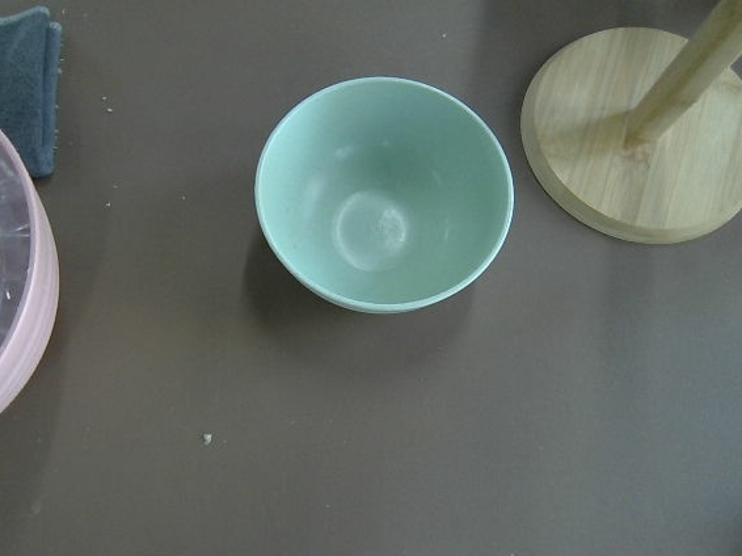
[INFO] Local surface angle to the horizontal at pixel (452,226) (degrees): 49
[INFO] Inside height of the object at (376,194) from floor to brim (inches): 1.8
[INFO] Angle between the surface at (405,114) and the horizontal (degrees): 53
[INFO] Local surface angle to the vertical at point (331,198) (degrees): 67
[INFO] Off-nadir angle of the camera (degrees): 20
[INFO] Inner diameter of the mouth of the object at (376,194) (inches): 4.9
